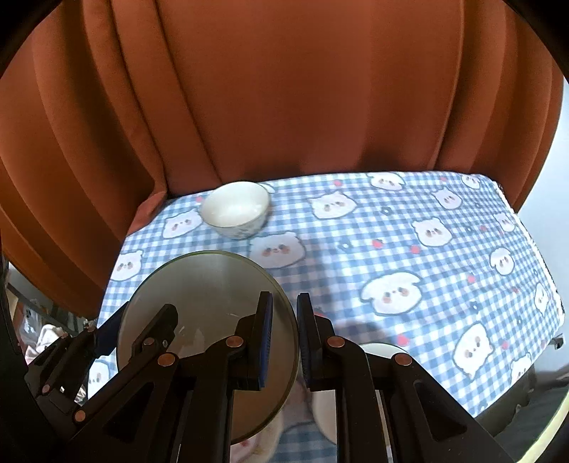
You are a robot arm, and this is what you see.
1. Guess how far the spot at pixel (255,223) is from the lens. Report lengths in cm. Answer in a sentence.
Measured from the camera, the spot at pixel (255,223) is 35.4 centimeters away.
2. Kindly provide the distance between the spot at pixel (255,223) and the spot at pixel (217,183). Report lengths in cm. Answer in a sentence.
The segment joining the spot at pixel (255,223) and the spot at pixel (217,183) has a length of 22.6 centimeters.
3. Distance of the spot at pixel (424,263) from the lens, in cm? Answer in a sentence.
Looking through the camera, the spot at pixel (424,263) is about 34.5 centimeters away.
4. Range to the spot at pixel (217,161), in cm? Answer in a sentence.
Along the camera's viewing axis, the spot at pixel (217,161) is 46.0 centimeters out.
5. Which one's nearer, the spot at pixel (324,202) or the spot at pixel (266,61)? Answer in a sentence.
Of the spot at pixel (324,202) and the spot at pixel (266,61), the lower depth value goes to the spot at pixel (266,61).
